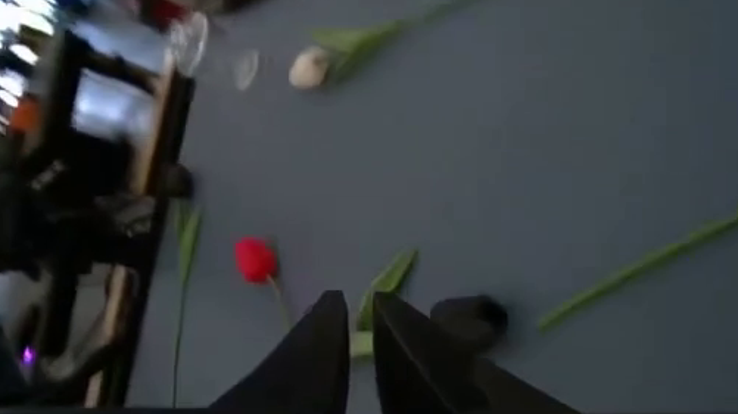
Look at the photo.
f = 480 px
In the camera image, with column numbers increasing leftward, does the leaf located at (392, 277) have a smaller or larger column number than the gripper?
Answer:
Smaller.
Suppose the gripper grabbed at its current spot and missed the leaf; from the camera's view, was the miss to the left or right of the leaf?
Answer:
Left.
